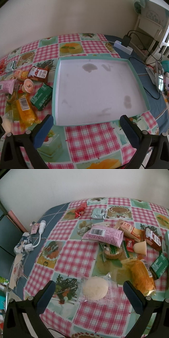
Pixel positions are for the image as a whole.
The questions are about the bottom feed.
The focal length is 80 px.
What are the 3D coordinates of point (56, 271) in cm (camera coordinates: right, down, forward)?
(-8.9, 5.7, 24.1)

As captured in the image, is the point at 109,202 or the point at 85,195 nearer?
the point at 109,202

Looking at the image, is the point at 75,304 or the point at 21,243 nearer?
the point at 75,304

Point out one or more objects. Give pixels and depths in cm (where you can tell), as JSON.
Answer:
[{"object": "orange bread roll", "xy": [142, 276], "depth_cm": 12.6}, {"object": "jelly cup", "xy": [140, 247], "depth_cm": 16.7}, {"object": "pink packet", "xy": [104, 234], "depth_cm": 19.1}, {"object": "green packet", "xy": [159, 265]}, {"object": "brown packet", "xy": [153, 238], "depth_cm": 16.0}, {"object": "grey packet", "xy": [98, 213], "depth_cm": 29.2}]

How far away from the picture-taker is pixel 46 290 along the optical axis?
7.6 cm

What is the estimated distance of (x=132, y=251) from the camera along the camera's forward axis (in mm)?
191

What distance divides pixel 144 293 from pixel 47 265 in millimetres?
299

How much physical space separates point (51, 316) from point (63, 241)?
262 millimetres

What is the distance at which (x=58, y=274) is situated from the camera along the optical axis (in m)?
0.233

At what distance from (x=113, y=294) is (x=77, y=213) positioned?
1.170ft

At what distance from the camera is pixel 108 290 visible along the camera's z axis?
0.169 metres

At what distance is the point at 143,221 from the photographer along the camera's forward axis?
23.7 cm

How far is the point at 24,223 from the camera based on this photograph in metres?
0.988

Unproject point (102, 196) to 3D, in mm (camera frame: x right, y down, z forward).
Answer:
(106, -373, 412)

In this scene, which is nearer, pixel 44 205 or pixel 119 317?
pixel 119 317

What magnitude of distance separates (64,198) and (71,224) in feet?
1.188

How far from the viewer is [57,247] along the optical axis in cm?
29.7

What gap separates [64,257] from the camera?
259mm
